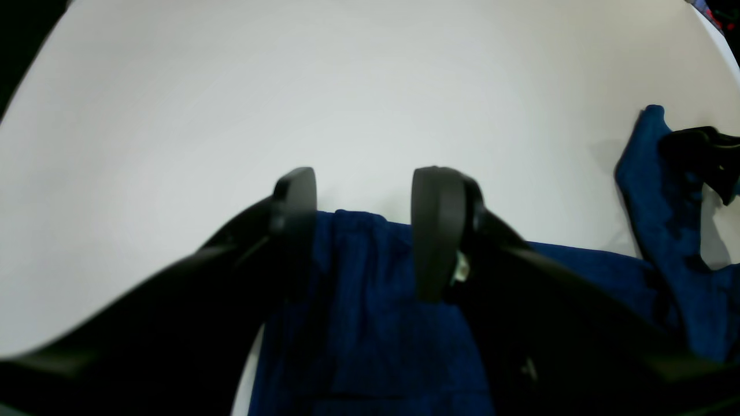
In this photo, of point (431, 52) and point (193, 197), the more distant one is point (431, 52).
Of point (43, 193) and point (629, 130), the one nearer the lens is point (43, 193).
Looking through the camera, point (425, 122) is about 249 mm away.
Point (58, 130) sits 166 mm from the camera.
